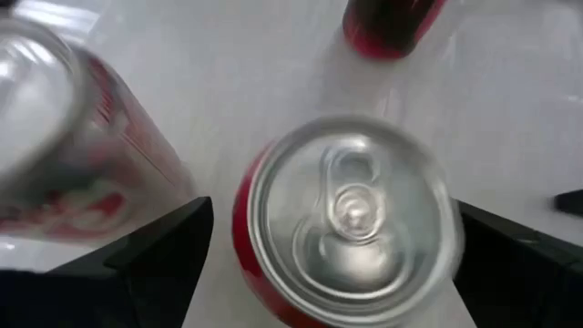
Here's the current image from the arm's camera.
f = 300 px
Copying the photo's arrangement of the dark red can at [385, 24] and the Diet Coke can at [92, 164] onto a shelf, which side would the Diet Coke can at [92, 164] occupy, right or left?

Left.

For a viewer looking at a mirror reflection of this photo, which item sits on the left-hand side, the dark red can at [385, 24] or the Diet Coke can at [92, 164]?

The dark red can.

